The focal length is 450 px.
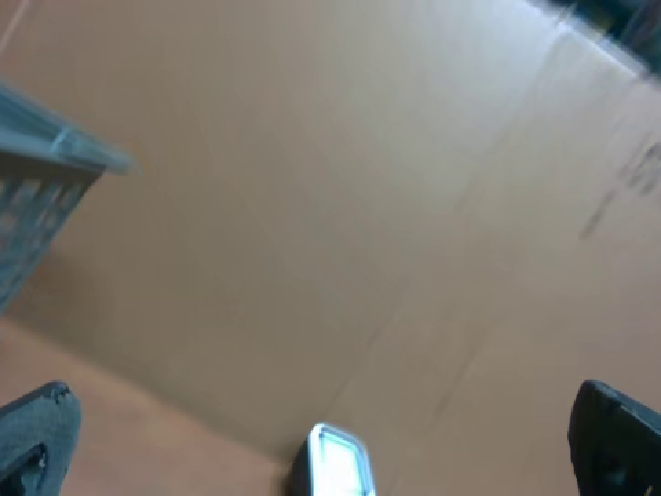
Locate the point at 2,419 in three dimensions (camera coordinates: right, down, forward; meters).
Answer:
(-0.055, 0.029, 0.072)

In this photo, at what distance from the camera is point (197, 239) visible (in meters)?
0.63

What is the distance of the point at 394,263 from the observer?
653mm

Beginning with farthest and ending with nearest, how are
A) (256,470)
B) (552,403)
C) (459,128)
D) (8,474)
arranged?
(552,403) → (459,128) → (256,470) → (8,474)

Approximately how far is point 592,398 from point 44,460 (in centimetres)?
10.7

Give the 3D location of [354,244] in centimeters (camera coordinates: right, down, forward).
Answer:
(3.4, -0.5, 64.6)

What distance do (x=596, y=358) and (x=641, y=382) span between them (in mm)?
83

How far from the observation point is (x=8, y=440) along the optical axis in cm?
7.2

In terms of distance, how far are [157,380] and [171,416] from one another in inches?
2.49

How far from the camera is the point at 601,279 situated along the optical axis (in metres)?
0.68

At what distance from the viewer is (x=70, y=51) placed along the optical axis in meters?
0.59

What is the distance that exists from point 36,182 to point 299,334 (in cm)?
43.0

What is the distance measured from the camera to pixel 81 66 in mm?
597

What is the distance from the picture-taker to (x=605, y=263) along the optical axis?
0.68m

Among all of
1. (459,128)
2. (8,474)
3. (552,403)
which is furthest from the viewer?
(552,403)

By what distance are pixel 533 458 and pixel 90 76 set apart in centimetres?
85.9

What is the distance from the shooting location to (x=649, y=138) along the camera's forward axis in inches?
26.52

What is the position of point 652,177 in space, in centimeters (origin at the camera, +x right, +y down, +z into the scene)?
(47.9, -10.6, 67.9)

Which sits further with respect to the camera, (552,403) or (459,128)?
(552,403)

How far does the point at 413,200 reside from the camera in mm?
648

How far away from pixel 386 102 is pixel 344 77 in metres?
0.07

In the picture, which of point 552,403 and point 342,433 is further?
point 552,403

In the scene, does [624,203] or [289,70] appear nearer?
[289,70]
